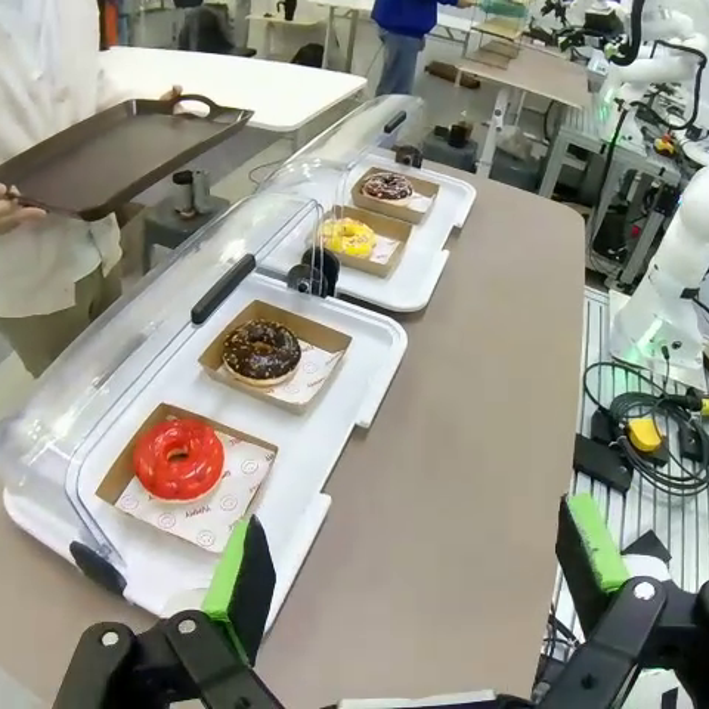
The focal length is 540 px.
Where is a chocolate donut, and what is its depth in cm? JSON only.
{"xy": [259, 350], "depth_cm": 61.8}
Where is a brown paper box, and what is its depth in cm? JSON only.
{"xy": [325, 338], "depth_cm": 66.6}
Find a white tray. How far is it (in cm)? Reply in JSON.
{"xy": [167, 572], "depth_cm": 44.2}
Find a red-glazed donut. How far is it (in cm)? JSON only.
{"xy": [180, 454], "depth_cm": 51.5}
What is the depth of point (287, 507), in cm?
51.4
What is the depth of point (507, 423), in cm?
64.0
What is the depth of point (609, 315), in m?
1.087
